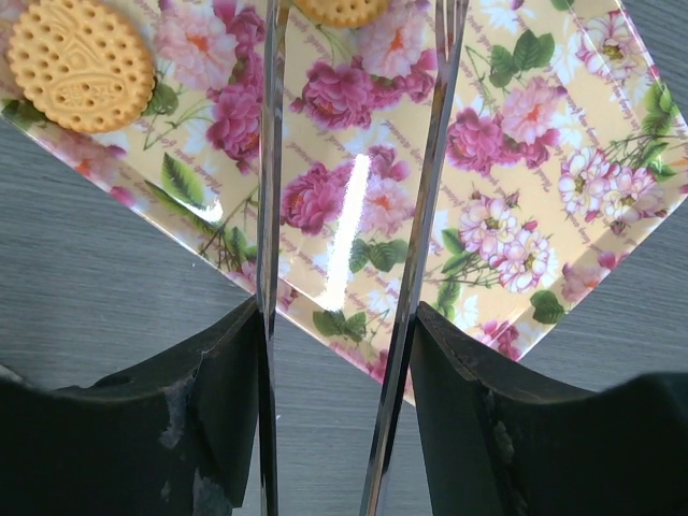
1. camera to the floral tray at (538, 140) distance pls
The depth is 0.22 metres.
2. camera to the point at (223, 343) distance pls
The depth is 0.10 metres.
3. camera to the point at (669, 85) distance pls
The depth is 0.23 metres.
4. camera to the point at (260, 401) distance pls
The depth is 0.13 metres.
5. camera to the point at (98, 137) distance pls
The depth is 0.18 metres.
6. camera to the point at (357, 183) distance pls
The depth is 0.21 metres.
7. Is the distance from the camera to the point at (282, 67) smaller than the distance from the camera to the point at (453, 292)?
yes
